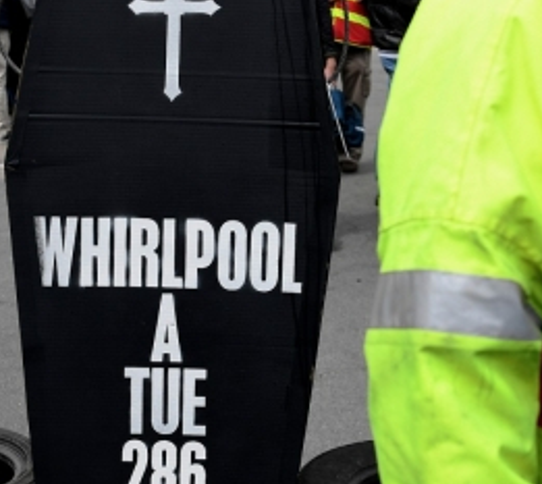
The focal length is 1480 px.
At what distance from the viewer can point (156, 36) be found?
10.2ft

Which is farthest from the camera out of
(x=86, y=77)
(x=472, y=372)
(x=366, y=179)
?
(x=366, y=179)

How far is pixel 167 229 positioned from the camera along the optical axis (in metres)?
3.20

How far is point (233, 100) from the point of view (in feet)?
10.3

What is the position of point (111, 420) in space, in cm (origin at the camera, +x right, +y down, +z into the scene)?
(-35, 40, 330)

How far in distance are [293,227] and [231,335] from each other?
280mm

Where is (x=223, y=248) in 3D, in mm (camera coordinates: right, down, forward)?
(-103, 13, 3200)

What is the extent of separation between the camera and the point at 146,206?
10.5ft

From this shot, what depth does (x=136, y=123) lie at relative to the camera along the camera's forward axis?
316cm

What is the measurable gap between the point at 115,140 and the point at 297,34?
0.45m

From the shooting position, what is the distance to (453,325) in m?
1.54

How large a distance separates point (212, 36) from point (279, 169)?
314mm

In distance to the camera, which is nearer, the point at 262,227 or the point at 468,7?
the point at 468,7

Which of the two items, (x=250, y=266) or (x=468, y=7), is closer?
(x=468, y=7)

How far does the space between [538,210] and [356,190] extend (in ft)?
30.9

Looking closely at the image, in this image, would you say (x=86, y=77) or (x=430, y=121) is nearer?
(x=430, y=121)

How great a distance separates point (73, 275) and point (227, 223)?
1.16ft

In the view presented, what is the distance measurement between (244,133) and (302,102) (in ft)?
0.46

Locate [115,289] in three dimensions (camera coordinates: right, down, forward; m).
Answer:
(-0.34, 0.10, 3.24)

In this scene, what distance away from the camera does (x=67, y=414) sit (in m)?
3.30

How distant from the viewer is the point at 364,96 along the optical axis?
11868mm

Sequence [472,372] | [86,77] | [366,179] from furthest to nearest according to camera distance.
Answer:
1. [366,179]
2. [86,77]
3. [472,372]

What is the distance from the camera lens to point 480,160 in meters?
1.55
